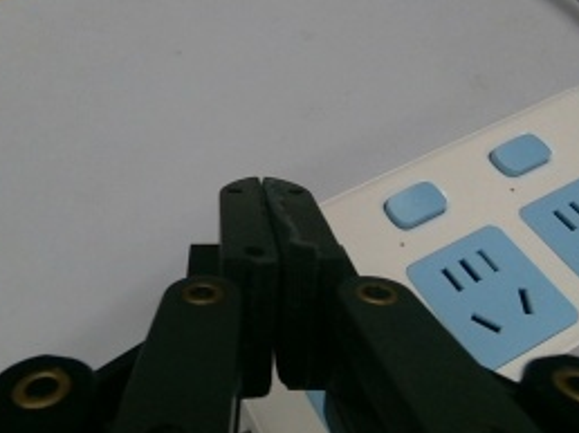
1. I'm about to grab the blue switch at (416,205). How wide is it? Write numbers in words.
one centimetre
